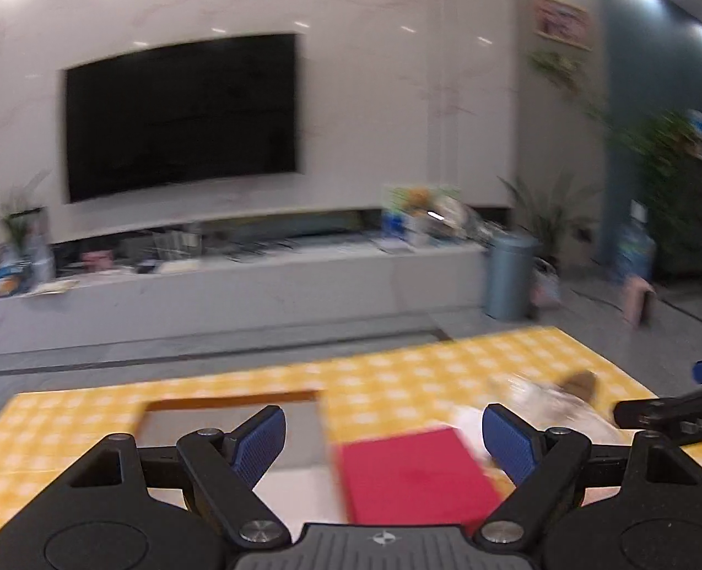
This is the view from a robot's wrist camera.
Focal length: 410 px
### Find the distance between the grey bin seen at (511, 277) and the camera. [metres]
1.793 m

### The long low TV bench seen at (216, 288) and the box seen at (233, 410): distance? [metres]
1.423 m

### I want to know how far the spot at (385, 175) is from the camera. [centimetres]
200.8 cm

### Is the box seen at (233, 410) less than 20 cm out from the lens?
No

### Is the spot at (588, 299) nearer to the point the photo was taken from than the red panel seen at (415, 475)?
No

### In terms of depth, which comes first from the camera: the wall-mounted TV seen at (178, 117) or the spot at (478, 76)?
The wall-mounted TV seen at (178, 117)

